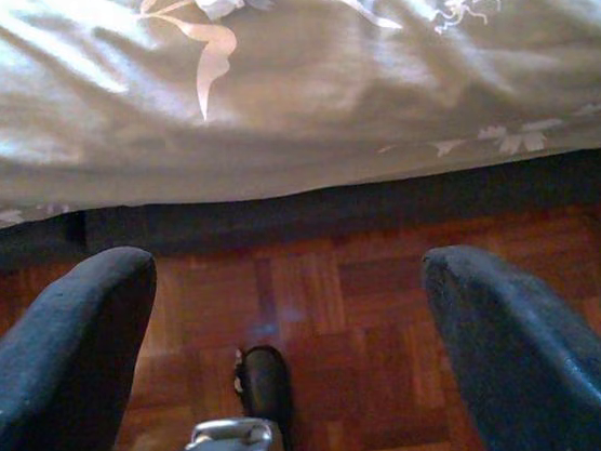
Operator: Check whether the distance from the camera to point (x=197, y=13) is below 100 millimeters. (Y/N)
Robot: N
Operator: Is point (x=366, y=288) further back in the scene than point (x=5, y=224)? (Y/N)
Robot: Y
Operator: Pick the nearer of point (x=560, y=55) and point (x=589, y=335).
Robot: point (x=589, y=335)
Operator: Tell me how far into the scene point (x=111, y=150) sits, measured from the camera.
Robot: 305 millimeters
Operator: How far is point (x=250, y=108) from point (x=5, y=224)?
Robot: 309 millimeters
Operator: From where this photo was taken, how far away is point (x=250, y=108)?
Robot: 290 millimeters
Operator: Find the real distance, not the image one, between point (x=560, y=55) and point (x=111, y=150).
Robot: 314 millimeters
